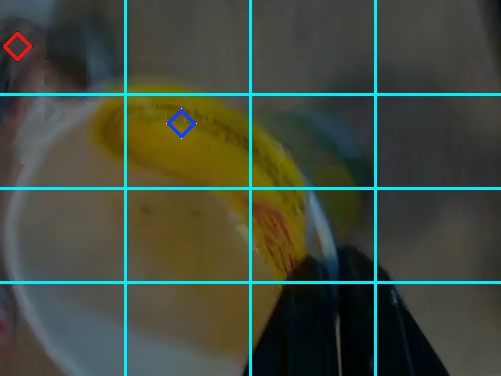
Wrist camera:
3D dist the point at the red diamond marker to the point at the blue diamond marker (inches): 10.9
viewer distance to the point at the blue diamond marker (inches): 4.7
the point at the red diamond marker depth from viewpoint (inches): 13.9
